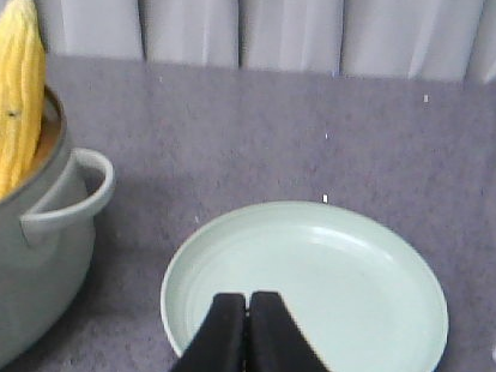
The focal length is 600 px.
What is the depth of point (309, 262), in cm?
46.4
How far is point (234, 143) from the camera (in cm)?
61.4
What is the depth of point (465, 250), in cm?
49.6
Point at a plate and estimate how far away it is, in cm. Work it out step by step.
Location: (364, 299)
Edges: (175, 255), (446, 337)
Size in the image = √((446 - 175)² + (337 - 255)²) = 283 px
Real size ≈ 19.5 cm
Depth = focal length · real size / size in the image = 600 · 19.5 / 283 = 41.3 cm
